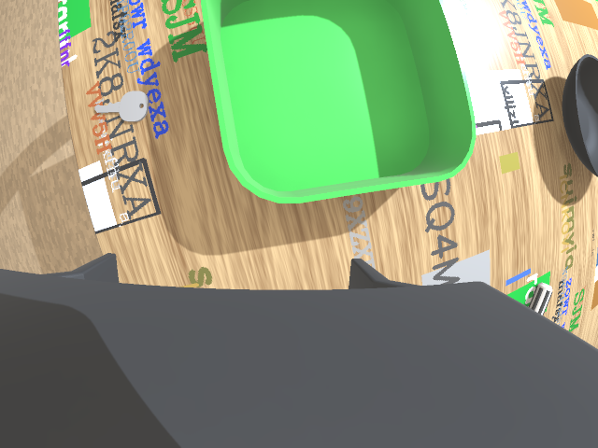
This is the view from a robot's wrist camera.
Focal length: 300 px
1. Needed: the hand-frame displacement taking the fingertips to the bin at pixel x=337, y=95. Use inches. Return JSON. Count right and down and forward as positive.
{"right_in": 2.7, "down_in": -4.2, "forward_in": 3.5}
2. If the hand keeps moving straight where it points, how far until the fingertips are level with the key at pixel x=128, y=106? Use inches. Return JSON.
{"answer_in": 3.6}
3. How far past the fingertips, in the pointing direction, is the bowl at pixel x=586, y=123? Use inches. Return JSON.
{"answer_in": 3.2}
